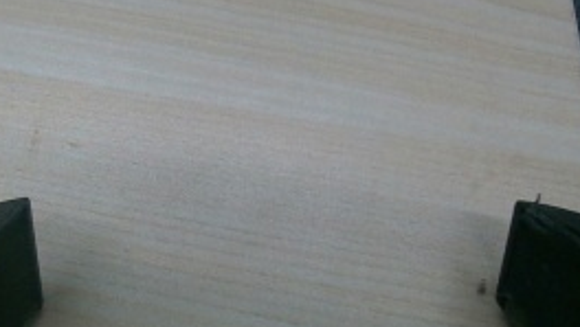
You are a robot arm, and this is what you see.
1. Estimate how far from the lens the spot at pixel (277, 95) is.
~12.5cm
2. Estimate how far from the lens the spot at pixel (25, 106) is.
~11.4cm
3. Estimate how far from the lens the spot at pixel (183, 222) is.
~10.5cm
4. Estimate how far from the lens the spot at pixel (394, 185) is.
~11.6cm
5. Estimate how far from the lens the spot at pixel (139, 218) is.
~10.4cm
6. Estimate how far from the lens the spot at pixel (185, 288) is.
~9.8cm
